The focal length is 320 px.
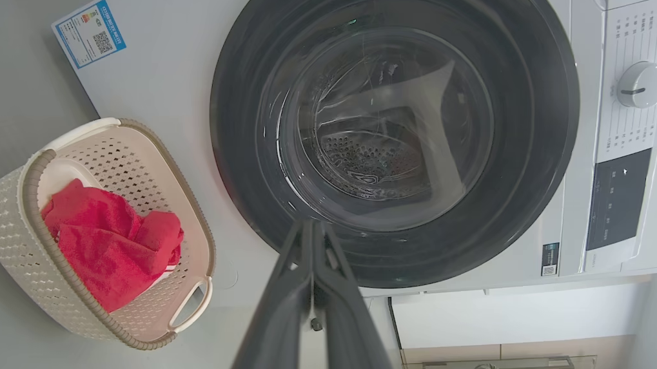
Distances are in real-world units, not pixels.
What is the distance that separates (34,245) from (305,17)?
0.35 m

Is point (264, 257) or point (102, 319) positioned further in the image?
point (264, 257)

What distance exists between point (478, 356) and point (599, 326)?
44.26 inches

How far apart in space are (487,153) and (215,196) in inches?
15.79

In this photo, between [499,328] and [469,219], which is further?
[499,328]

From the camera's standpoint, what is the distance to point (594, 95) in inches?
13.56

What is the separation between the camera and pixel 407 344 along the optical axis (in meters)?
3.46

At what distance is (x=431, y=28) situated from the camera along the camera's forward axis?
374 mm

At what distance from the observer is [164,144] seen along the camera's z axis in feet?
1.55

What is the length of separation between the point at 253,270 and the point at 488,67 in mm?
473

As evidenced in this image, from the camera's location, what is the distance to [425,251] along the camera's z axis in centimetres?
46.1

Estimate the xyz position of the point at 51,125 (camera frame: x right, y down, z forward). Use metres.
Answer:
(-0.390, -0.082, 0.424)

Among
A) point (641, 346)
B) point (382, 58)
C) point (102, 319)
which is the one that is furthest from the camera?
point (641, 346)

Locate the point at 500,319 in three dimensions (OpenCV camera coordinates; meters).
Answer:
(1.582, 1.248, 3.007)

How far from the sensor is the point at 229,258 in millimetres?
562

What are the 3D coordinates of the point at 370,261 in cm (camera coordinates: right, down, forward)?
(6.2, 11.5, 47.7)

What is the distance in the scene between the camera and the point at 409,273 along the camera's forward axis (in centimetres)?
46.8

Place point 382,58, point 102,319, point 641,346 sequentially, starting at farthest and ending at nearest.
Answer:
point 641,346, point 382,58, point 102,319

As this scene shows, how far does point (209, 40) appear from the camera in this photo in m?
0.40

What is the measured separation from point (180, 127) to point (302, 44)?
21.7 cm

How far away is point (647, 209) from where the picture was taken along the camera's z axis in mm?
403

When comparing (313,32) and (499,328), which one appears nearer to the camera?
(313,32)

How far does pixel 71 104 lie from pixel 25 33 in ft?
0.36
